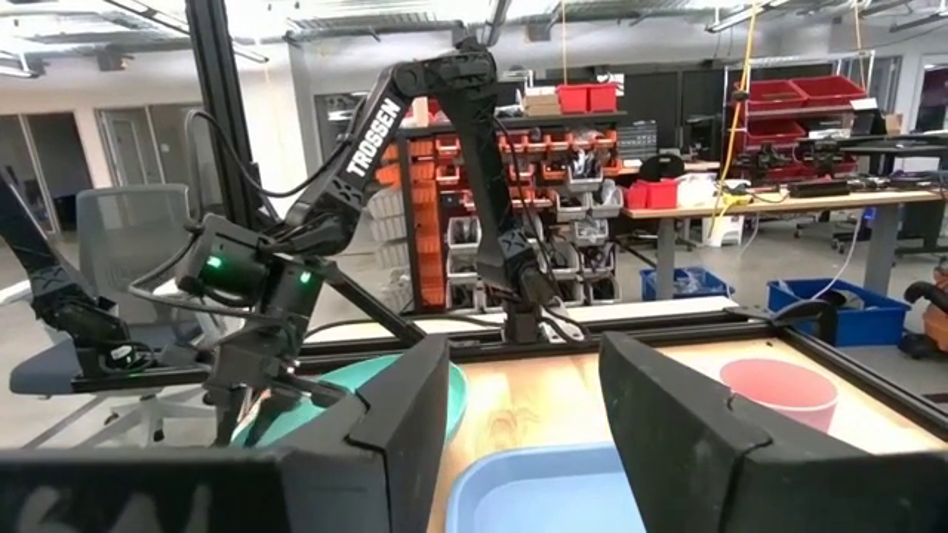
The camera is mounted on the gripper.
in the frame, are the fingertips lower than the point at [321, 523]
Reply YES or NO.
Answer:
NO
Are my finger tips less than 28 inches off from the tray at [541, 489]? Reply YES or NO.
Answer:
YES
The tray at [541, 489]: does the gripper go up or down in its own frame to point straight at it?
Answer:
down
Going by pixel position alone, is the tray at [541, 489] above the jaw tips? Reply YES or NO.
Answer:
NO
